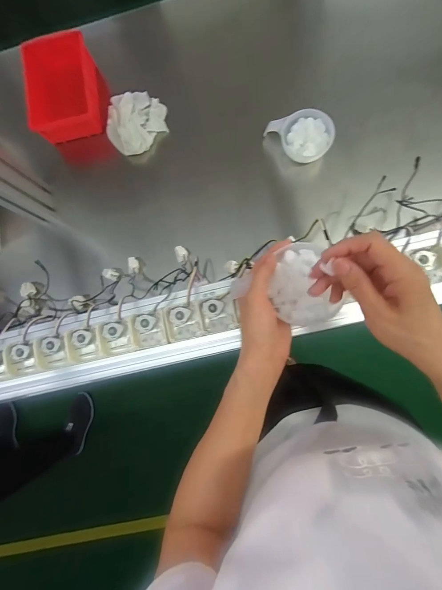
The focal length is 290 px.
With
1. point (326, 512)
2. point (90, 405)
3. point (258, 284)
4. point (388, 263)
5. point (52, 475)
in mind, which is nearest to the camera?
point (326, 512)

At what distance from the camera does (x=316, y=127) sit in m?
0.564

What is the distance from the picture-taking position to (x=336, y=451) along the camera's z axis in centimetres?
24.6

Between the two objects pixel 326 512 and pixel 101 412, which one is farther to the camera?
pixel 101 412

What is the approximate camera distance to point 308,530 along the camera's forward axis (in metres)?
0.190

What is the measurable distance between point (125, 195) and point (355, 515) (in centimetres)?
92.6

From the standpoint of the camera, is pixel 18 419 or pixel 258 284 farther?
pixel 18 419

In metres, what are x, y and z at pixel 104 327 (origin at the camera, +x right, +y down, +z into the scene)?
(-0.175, 0.049, 0.435)

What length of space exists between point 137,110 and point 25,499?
126.8 cm

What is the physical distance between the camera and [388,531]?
177 millimetres

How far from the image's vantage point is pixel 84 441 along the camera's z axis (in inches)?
48.83

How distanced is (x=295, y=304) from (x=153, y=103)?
56.6 centimetres

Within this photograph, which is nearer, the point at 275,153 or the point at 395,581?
the point at 395,581

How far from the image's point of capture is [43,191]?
608mm

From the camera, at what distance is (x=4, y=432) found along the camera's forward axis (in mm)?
1248

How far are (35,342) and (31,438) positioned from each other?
1.155m

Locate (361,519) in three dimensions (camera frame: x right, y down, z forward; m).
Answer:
(0.091, 0.145, 0.187)

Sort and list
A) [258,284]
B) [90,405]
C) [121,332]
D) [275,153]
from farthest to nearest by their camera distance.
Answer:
[90,405], [275,153], [121,332], [258,284]

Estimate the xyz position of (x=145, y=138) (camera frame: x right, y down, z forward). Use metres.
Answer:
(-0.158, -0.328, 0.609)

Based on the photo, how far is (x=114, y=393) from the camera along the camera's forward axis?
1.327 meters

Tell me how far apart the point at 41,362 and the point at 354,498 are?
1.433 ft

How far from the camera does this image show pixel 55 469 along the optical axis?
1131 mm

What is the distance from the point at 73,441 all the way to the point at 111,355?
41.14 inches
